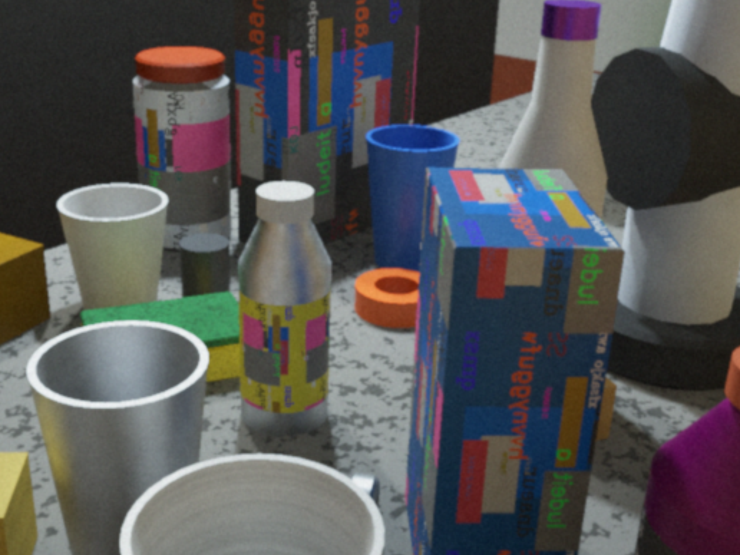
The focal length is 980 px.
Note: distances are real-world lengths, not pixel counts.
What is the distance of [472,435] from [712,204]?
0.938ft

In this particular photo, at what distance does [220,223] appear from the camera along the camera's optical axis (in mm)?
784

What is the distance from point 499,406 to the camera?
0.372 metres

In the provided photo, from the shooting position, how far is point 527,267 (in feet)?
1.146

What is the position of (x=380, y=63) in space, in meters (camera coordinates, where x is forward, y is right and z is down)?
(0.797, 0.009, -0.174)

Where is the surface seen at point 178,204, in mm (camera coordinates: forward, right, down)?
(760, -149, -57)

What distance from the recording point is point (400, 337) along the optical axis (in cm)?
66.3

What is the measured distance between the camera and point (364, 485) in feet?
1.508

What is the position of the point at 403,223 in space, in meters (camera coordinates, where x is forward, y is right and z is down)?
(0.740, 0.025, -0.041)

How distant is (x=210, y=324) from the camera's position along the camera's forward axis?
604 millimetres

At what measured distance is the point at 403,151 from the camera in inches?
28.02

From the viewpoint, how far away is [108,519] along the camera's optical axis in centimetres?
39.8

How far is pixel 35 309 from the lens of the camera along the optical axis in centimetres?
65.3
